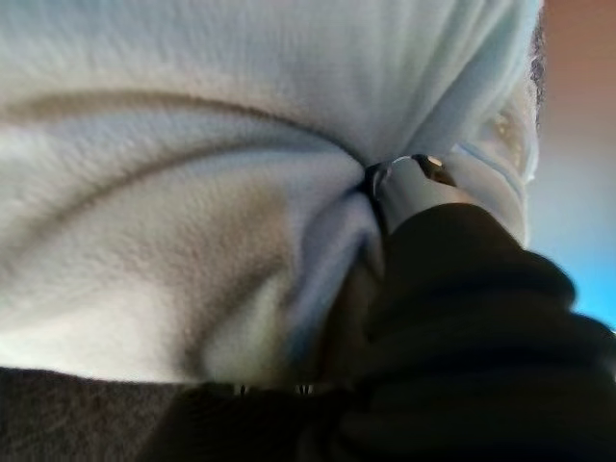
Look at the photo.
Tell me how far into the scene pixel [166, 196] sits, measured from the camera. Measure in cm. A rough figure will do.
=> 6
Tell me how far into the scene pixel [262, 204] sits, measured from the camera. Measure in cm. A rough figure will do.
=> 6
